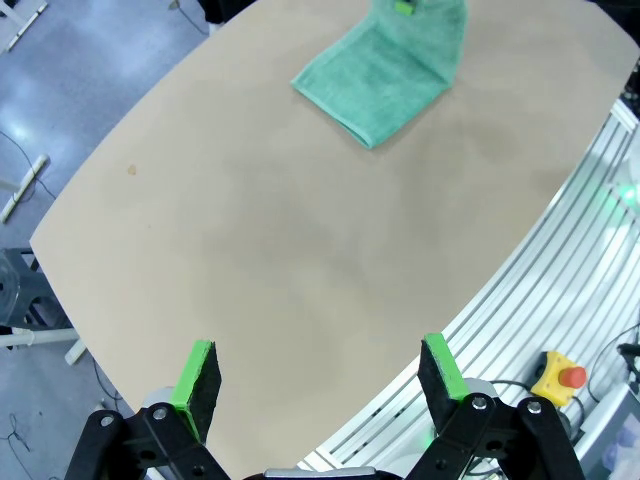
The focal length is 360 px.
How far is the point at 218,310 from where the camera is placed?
0.483 metres

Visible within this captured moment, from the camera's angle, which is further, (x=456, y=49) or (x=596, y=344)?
(x=596, y=344)

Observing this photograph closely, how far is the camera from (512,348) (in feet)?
1.859

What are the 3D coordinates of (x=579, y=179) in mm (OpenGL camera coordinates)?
(524, 134, -590)

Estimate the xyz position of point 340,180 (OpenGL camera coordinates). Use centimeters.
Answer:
(2.9, 9.0, -49.1)

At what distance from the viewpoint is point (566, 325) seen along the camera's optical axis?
560mm

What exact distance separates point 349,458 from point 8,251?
1.499 m

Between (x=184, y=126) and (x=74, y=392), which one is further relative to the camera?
(x=74, y=392)

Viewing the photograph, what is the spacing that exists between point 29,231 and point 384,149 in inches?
77.69

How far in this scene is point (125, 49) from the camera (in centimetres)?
162.5

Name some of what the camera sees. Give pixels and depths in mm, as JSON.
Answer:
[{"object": "red button", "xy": [577, 377], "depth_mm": 449}]

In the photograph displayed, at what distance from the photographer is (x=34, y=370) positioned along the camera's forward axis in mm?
1415

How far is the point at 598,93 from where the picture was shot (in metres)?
0.470

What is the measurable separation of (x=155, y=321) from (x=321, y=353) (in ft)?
0.811

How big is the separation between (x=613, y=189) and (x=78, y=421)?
220.2cm

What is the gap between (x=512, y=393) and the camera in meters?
0.550

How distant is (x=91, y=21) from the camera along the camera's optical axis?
1.703m
